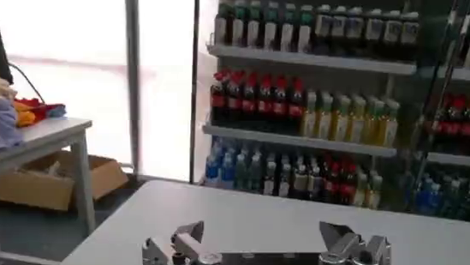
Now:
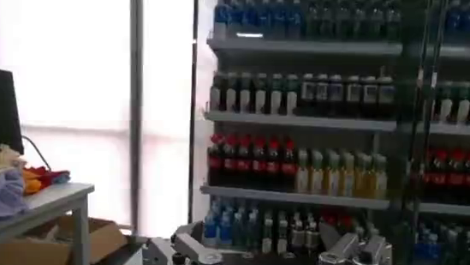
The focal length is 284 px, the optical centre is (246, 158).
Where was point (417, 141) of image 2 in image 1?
[436, 88]
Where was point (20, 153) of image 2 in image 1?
[9, 81]
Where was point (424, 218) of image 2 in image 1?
[429, 168]
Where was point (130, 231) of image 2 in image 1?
[131, 169]
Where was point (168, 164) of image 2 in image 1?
[168, 102]
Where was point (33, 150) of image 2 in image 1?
[25, 81]
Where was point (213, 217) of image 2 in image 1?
[215, 159]
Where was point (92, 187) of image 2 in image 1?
[89, 122]
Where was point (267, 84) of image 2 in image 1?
[278, 15]
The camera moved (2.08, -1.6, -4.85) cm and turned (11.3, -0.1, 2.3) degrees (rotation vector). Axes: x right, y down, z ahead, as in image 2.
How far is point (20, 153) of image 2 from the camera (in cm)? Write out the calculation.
In image 1: (9, 81)
Lens distortion: small
Corrected for the turn = (9, 81) rotated by (-11.3, 0.1, -2.3) degrees = (15, 148)
Shift in x = 15 - 20 = -5 px, too small to triangulate
Estimated depth ≈ 109.3 cm
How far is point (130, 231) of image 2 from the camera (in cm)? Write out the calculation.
In image 1: (131, 169)
Lens distortion: small
Corrected for the turn = (131, 169) rotated by (-11.3, 0.1, -2.3) degrees = (130, 231)
Shift in x = 130 - 130 = 0 px, too small to triangulate
Estimated depth ≈ 215.0 cm
